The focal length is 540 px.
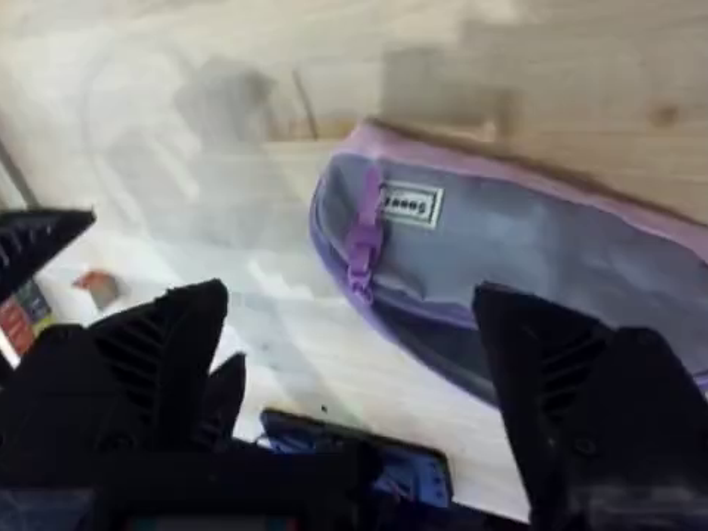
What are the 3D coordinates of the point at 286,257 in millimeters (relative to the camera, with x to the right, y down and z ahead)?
(-53, -6, 427)

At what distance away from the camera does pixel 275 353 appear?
510 millimetres

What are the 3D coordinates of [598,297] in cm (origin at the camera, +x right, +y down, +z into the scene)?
(10.8, 1.4, 24.1)

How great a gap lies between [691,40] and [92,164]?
440mm

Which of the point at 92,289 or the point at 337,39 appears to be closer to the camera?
the point at 337,39

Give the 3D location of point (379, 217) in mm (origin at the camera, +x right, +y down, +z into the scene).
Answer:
(13, -25, 283)

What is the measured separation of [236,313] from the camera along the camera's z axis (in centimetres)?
49.9

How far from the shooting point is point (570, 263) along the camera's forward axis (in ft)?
0.806

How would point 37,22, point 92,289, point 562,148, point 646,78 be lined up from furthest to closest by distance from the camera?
point 92,289
point 37,22
point 562,148
point 646,78

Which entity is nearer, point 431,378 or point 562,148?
point 562,148

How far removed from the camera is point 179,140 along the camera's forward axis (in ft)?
1.323

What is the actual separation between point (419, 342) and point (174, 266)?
12.06 inches

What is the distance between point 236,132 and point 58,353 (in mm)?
266

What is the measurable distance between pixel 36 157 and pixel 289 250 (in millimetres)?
273

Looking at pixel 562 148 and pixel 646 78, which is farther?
pixel 562 148

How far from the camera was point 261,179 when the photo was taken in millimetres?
390

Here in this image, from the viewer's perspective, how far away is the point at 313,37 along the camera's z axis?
12.20 inches

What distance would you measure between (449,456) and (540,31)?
14.23 inches

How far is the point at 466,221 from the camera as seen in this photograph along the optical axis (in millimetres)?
265

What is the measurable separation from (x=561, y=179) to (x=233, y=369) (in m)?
0.202

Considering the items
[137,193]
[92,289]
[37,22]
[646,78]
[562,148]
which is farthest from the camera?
[92,289]

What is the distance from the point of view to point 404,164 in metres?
0.286

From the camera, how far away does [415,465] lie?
497 mm
